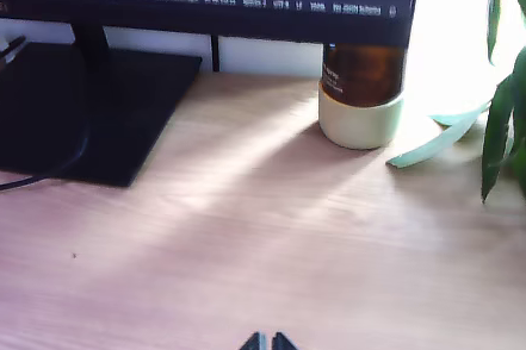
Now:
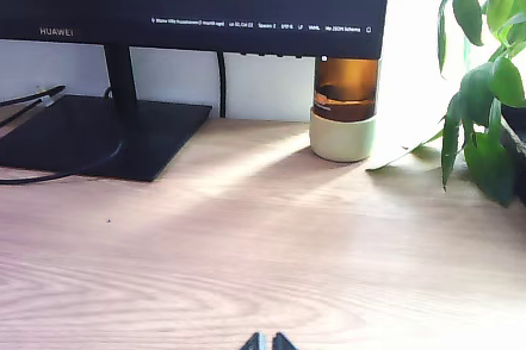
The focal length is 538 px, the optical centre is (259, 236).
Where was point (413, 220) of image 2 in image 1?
[441, 253]
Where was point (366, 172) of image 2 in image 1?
[387, 166]
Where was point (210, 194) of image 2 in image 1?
[196, 208]
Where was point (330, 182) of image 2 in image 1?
[342, 186]
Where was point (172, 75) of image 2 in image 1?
hidden
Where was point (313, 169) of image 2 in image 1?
[322, 162]
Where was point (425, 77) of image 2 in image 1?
[468, 23]
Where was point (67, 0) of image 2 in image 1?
out of view
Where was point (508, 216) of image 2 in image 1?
out of view
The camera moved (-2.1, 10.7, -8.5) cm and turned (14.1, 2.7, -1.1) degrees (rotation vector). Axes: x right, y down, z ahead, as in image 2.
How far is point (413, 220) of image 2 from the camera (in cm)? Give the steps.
Match in image 1: (441, 253)
Lens distortion: small
With the camera's turn undone = (441, 253) rotated by (-14.1, -2.7, 1.1) degrees = (418, 391)
Shift in y = 391 - 220 = 171 px
Pixels from centre = 391 - 236 = 155 px
Depth = (focal length × move down - pixels from centre × move ahead) / shift = (538 × 10.7 - 155 × (-8.5)) / 171 = (5756.6 - (-1317.5)) / 171 = 7074.1 / 171 = 41.4 cm
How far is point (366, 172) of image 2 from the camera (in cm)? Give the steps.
Match in image 1: (387, 166)
Lens distortion: small
With the camera's turn undone = (387, 166) rotated by (-14.1, -2.7, 1.1) degrees = (360, 301)
Shift in y = 301 - 172 = 129 px
Pixels from centre = 301 - 236 = 65 px
Depth = (focal length × move down - pixels from centre × move ahead) / shift = (538 × 10.7 - 65 × (-8.5)) / 129 = (5756.6 - (-552.5)) / 129 = 6309.1 / 129 = 48.9 cm
